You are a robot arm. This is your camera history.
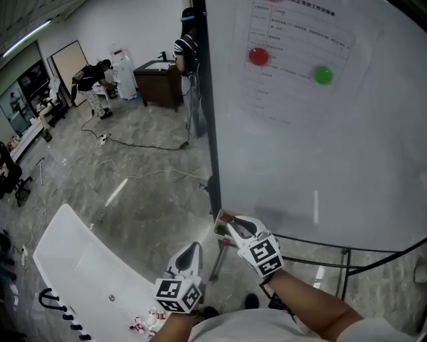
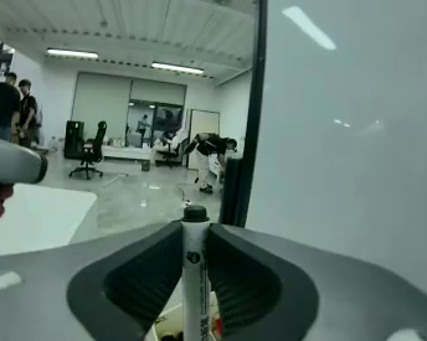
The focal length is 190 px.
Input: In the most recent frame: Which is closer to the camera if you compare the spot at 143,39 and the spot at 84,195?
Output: the spot at 84,195
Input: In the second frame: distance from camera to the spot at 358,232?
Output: about 0.11m
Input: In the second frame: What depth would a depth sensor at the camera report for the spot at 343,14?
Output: about 0.10m
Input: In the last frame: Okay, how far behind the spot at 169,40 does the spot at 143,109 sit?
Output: about 1.17m
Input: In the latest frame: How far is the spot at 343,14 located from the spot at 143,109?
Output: about 4.66m
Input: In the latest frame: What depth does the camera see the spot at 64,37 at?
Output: about 2.51m
